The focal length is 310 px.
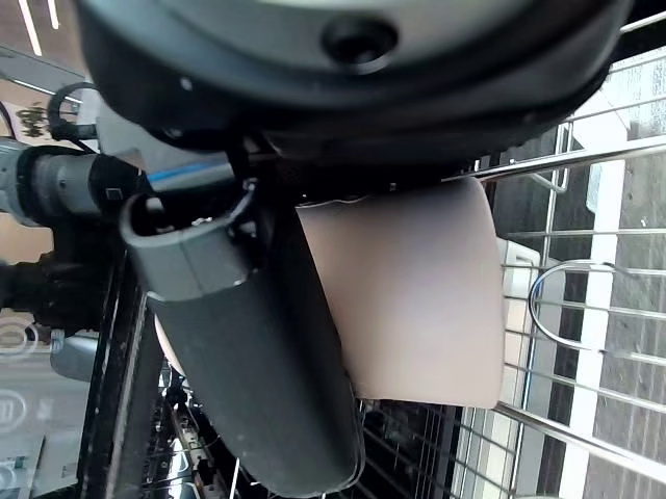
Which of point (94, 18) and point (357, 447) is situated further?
point (357, 447)

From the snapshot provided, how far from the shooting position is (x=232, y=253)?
55 mm

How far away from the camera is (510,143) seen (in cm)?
6.3

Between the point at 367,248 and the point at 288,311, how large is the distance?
0.033 m

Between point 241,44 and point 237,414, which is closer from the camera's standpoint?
point 241,44

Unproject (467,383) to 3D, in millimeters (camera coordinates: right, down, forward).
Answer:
(37, 33, 83)

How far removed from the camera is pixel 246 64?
0.043m

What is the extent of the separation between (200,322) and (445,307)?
6.0 cm

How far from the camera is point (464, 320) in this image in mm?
82

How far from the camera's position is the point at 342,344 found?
89 millimetres

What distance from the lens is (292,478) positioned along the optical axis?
0.261 feet

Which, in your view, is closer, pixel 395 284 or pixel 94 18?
pixel 94 18

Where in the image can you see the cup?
(416, 291)

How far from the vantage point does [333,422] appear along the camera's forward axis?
78 millimetres

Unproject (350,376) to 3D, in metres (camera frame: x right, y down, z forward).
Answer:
(0.006, 0.033, 0.090)

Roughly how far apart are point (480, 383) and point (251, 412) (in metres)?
0.059

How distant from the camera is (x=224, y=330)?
61 mm
